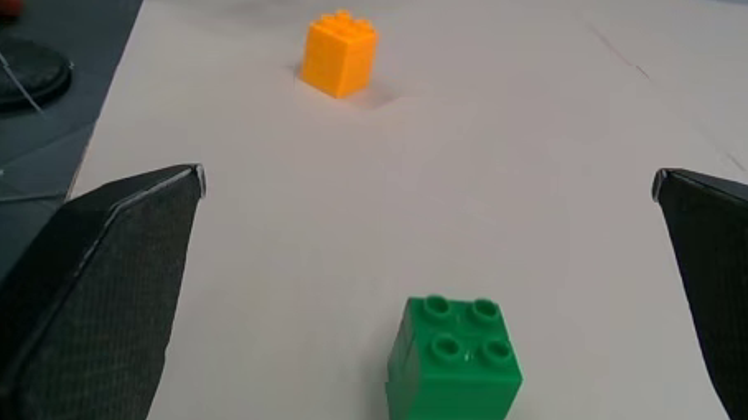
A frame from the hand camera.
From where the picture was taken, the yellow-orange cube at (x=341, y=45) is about 36.3 centimetres away.
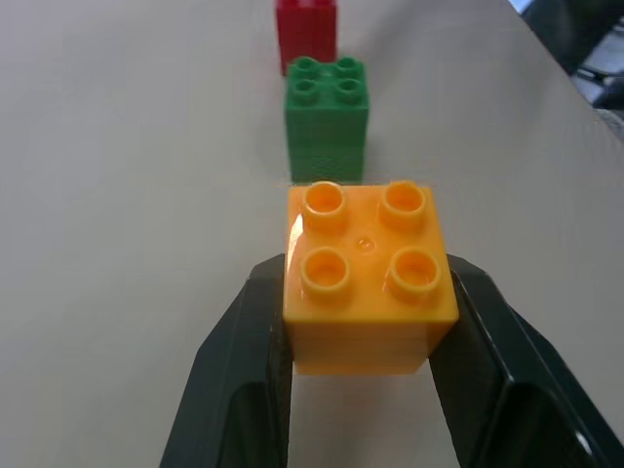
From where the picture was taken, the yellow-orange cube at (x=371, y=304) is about 7.1 centimetres away.
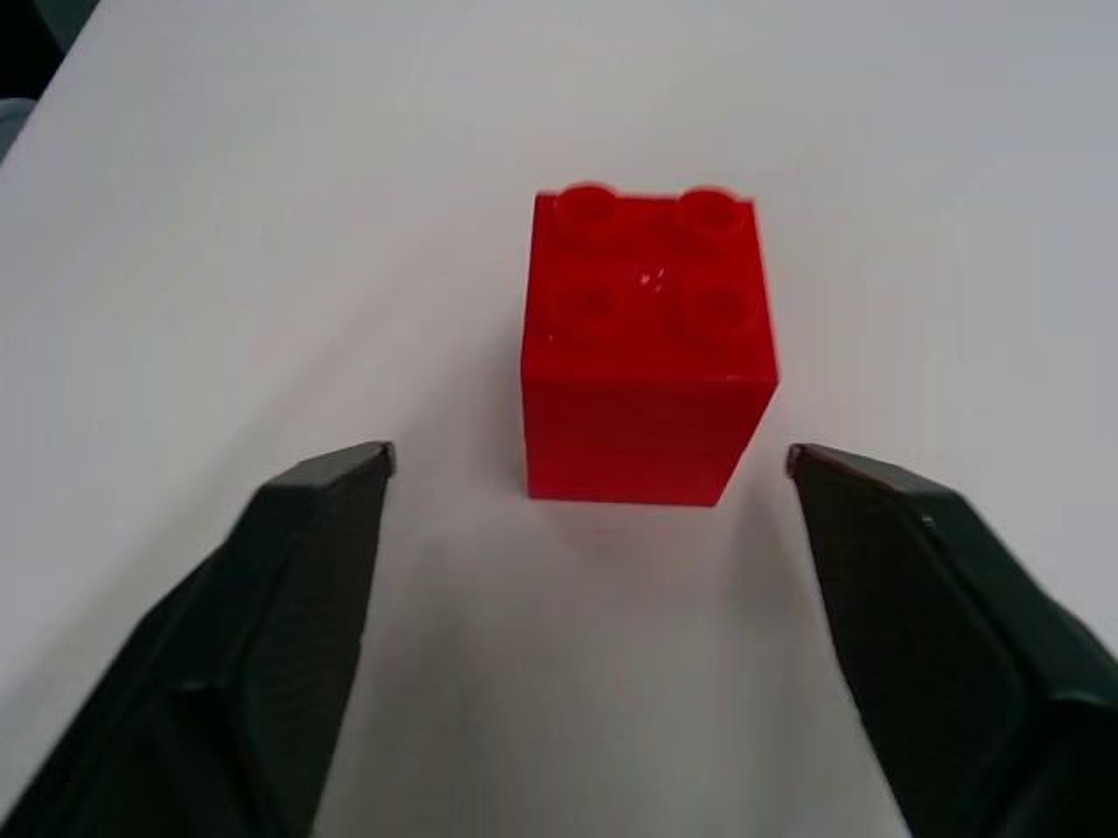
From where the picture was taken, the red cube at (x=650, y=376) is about 8.8 centimetres away.
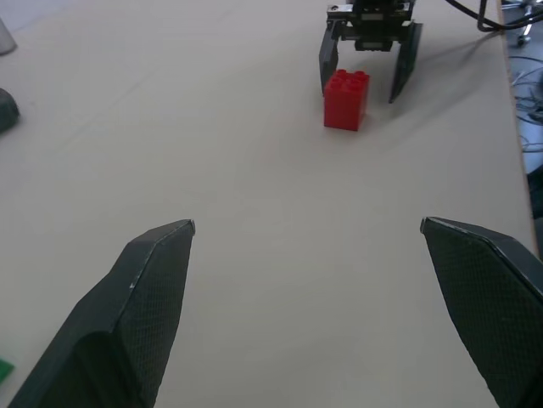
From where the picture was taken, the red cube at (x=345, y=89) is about 27.3 centimetres away.
